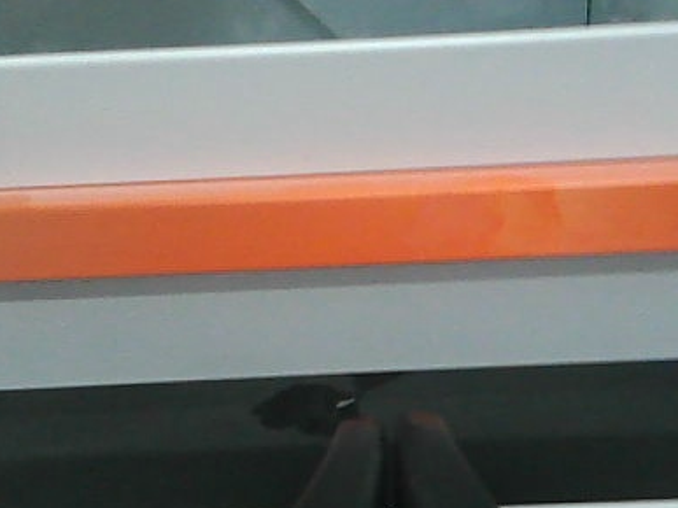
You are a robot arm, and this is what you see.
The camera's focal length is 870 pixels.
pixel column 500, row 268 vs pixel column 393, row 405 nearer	Pixel column 500, row 268.
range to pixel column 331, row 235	9.1 inches.
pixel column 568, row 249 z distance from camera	8.9 inches.
